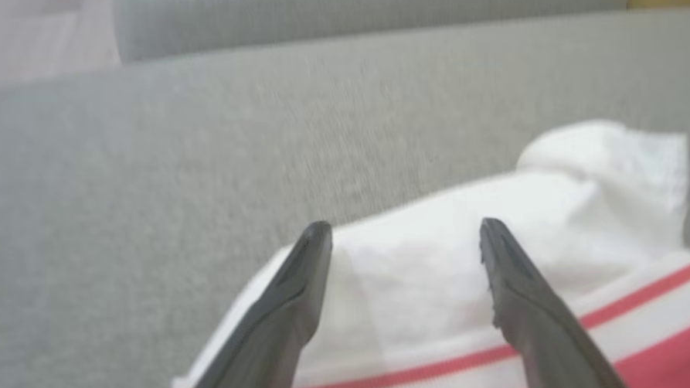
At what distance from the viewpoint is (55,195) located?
0.154 meters

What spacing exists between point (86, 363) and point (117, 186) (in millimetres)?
65

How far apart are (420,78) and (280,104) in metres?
0.067

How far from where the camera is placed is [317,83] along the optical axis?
0.602 ft

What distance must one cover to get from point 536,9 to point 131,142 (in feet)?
1.301

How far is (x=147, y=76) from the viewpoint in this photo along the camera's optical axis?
0.196 m

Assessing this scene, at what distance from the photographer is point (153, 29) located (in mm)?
348

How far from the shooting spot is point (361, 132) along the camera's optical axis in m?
0.161

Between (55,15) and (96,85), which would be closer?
(96,85)

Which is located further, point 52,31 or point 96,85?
point 52,31

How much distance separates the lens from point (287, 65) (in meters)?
0.194

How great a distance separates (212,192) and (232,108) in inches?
1.82

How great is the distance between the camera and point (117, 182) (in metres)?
0.155

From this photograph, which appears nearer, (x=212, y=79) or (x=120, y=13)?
(x=212, y=79)

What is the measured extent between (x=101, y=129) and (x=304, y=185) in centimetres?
9.5

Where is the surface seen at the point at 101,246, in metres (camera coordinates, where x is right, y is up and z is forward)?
(-0.081, -0.018, 0.138)

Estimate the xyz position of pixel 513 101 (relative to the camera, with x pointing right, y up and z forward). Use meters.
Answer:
(0.078, 0.043, 0.166)

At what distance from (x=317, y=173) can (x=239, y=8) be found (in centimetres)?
25.4

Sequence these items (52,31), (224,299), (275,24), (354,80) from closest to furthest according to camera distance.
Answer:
1. (224,299)
2. (354,80)
3. (275,24)
4. (52,31)

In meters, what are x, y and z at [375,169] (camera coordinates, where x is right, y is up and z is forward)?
(0.012, 0.010, 0.148)

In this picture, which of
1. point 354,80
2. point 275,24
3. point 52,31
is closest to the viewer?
point 354,80

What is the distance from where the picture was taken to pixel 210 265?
0.427 feet

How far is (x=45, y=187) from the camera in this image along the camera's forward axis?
0.515 feet
